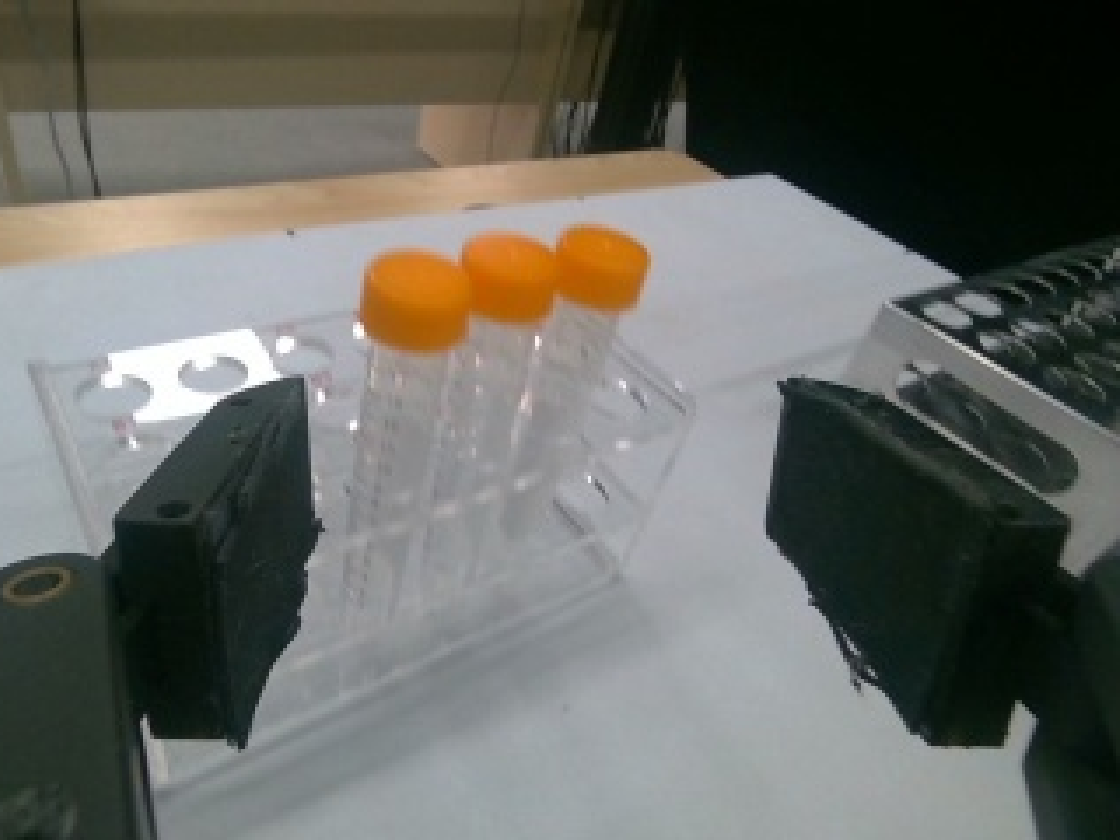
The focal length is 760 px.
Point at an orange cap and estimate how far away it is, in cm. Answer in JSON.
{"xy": [418, 288], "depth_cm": 14.0}
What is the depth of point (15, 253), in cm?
38.0
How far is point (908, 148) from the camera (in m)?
1.081
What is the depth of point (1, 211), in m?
0.410
